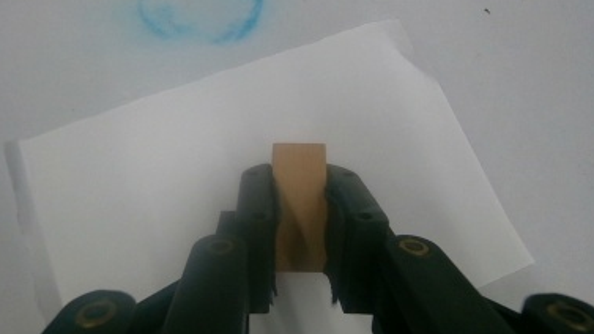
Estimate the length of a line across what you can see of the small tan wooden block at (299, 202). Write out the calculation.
True span ~ 3.4 cm
Edges: (299, 144), (299, 271)
Span in pixels = 271 - 144 = 127 px
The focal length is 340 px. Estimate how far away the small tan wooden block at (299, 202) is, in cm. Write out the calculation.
Distance = focal length * true span / span in pixels = 340 * 3.4 / 127 = 9.1 cm
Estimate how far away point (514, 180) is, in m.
0.121
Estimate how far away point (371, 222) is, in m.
0.073
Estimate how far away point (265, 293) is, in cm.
7.8
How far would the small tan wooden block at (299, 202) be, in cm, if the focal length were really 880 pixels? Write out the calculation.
Distance = focal length * true span / span in pixels = 880 * 3.4 / 127 = 23.6 cm
